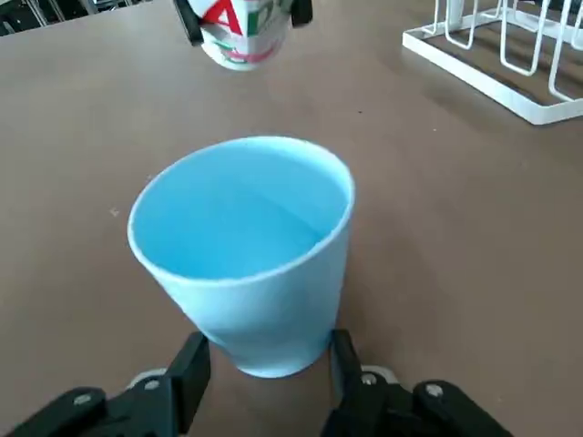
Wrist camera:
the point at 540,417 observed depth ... 13.0 cm
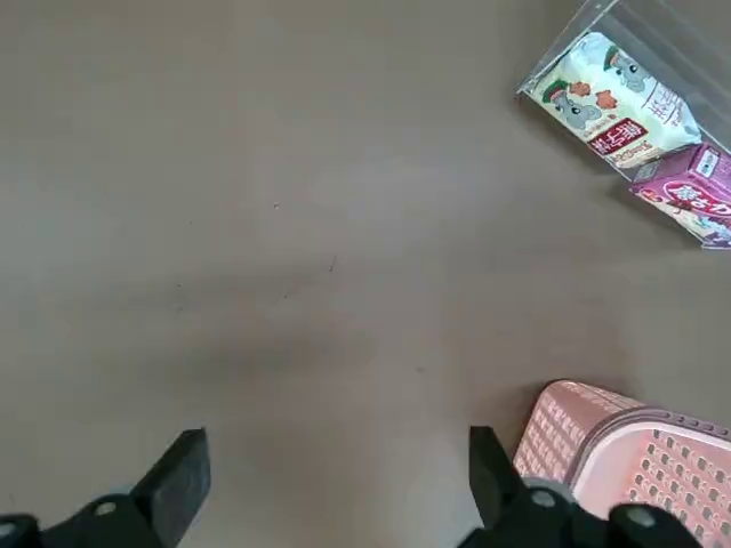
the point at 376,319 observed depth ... 56.6 cm
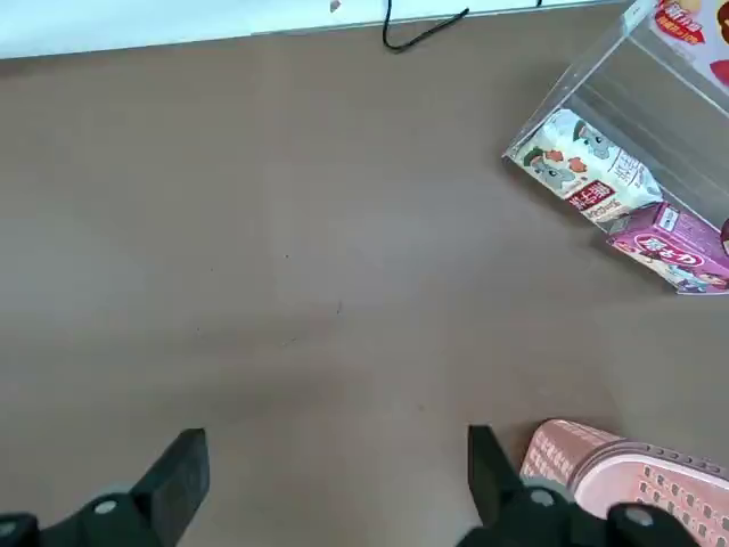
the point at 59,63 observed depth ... 59.7 cm
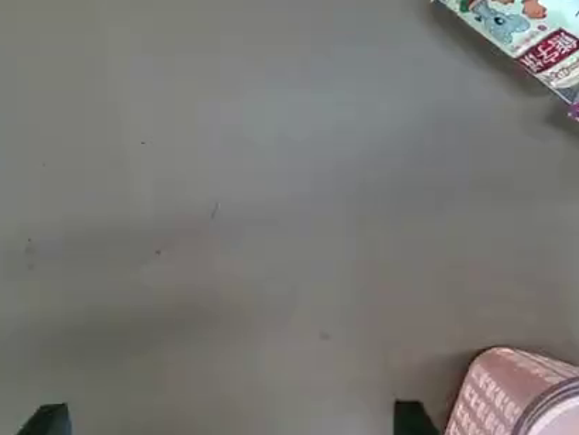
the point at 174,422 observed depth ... 58.5 cm
